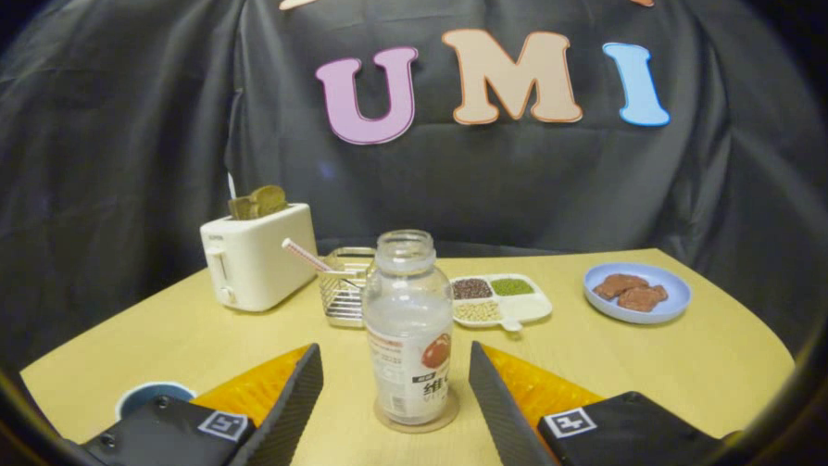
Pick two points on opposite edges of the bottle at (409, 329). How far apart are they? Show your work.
Real span ≈ 5.3 cm
Edge pixels: (366, 329), (452, 329)
Apparent span = 452 − 366 = 86 px
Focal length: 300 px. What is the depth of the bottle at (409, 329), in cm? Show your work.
Depth = focal length × real span / apparent span = 300 × 5.3 / 86 = 18.5 cm
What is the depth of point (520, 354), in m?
0.285
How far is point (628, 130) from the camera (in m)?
0.556
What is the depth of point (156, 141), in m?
0.590
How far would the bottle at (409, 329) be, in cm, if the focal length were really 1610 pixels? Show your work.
Depth = focal length × real span / apparent span = 1610 × 5.3 / 86 = 99.2 cm
